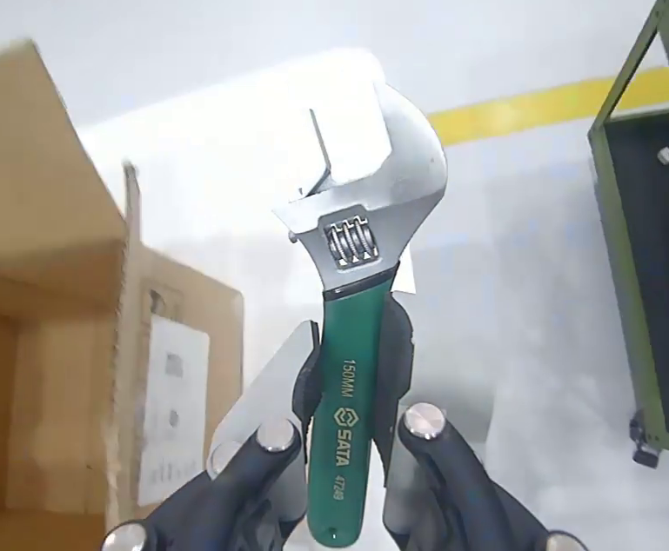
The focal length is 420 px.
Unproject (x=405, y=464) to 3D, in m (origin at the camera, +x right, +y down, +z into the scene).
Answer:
(0.014, 0.039, 0.081)

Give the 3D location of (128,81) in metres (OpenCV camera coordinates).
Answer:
(-0.688, -0.638, 1.480)

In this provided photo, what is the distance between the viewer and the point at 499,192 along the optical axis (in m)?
1.029

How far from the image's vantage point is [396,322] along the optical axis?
11.2cm

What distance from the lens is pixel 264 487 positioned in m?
0.077

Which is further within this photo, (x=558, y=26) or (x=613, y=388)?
(x=558, y=26)

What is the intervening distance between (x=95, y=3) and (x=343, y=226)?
2.009 meters

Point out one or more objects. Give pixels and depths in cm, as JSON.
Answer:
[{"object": "wrench", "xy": [356, 259], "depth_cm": 12.0}]

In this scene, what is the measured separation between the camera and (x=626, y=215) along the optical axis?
809mm

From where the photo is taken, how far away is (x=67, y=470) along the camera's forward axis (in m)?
0.439

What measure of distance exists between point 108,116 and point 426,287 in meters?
1.199

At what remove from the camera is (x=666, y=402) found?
0.681 m

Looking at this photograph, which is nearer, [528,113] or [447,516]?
[447,516]

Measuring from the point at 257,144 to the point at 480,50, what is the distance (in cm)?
94.4

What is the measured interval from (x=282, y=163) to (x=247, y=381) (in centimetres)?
23.5

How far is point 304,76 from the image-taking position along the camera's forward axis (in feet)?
1.608

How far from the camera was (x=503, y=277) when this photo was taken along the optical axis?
96.4 centimetres
